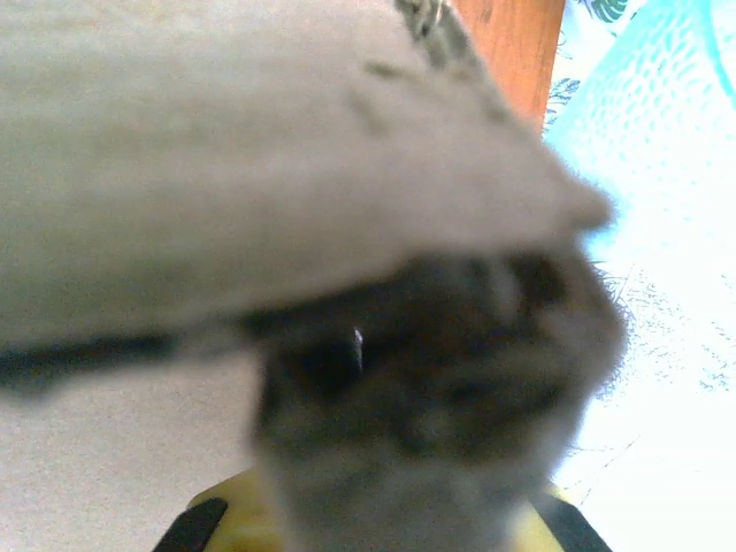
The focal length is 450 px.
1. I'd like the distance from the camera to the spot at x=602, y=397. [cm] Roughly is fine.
17 cm
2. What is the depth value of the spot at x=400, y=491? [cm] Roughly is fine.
7 cm
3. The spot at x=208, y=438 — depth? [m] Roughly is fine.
0.15 m
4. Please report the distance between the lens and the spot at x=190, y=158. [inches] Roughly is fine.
6 in
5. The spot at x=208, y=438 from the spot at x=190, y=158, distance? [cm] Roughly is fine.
10 cm
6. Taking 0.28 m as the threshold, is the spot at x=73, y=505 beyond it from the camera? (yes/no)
No
